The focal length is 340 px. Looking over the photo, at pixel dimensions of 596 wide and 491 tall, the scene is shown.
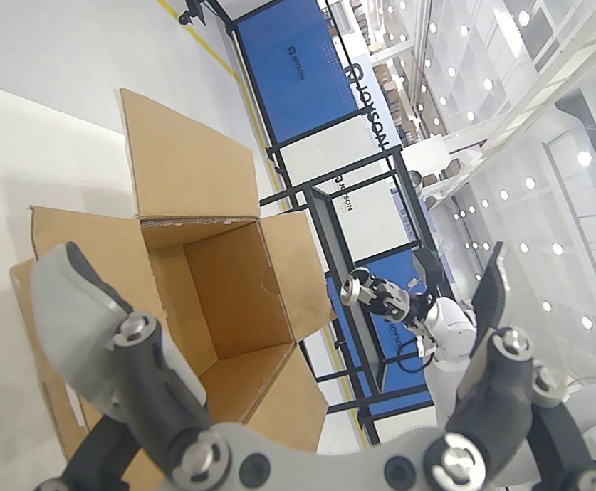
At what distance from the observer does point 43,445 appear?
1.049 ft

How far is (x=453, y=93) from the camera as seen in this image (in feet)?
17.80

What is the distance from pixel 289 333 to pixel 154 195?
0.36 metres

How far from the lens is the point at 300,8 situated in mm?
3273

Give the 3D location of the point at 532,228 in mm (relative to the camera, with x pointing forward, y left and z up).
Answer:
(5361, -3951, 274)

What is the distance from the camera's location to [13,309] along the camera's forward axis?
0.34m

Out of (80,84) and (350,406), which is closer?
(350,406)

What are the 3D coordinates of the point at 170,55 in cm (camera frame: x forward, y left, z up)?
(220.8, 83.2, 123.9)

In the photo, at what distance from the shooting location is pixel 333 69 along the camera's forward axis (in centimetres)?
322.9

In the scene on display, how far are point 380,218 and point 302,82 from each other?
1556 millimetres

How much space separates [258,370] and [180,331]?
14.7 cm

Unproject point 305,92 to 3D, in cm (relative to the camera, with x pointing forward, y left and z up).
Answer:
(330.5, -6.7, 150.9)

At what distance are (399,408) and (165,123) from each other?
3.25 m

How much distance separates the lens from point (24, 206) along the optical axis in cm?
38.6

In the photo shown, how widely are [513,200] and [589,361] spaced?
2.85m

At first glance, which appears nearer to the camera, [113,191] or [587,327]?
[113,191]

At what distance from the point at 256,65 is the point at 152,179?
355.4cm

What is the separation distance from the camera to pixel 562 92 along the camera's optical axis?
4066mm

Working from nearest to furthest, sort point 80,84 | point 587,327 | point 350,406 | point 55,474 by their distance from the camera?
1. point 55,474
2. point 350,406
3. point 80,84
4. point 587,327

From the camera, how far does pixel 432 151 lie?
198.73 inches

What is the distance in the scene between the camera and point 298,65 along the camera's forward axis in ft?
10.84

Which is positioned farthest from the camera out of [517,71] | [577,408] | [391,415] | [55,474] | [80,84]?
[517,71]

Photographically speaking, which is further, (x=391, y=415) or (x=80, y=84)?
(x=391, y=415)
